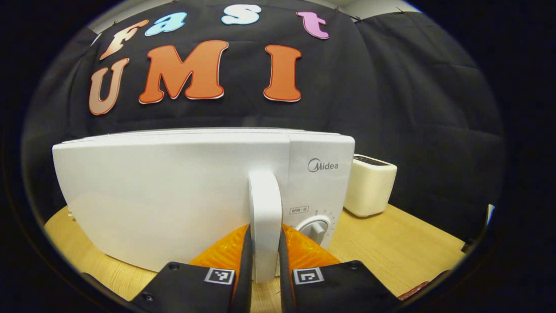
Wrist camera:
Query: checking depth order, the spot at pixel x=175, y=93 or the spot at pixel x=153, y=252 nearer the camera? Use a full sentence.
Result: Between the spot at pixel x=175, y=93 and the spot at pixel x=153, y=252, the lens is nearest to the spot at pixel x=153, y=252.
Query: Where along the depth axis is the spot at pixel x=386, y=225, counting from the camera? Use a full sentence.
Result: The scene depth at the spot at pixel x=386, y=225 is 312mm.
Query: please estimate depth for the spot at pixel x=143, y=111
Use a full sentence.
Result: The camera sees the spot at pixel x=143, y=111 at a depth of 463mm.
Query: Distance of the spot at pixel x=288, y=185 from the lens? Use a full sentence.
Result: The picture puts the spot at pixel x=288, y=185 at a depth of 119mm.
Query: What distance is the spot at pixel x=269, y=145 from the camera at? Use a full sentence.
Result: Looking through the camera, the spot at pixel x=269, y=145 is about 111mm away.
Query: Along the viewing direction, how far away is the spot at pixel x=289, y=145? Use a full sentence.
Result: The depth of the spot at pixel x=289, y=145 is 114mm.
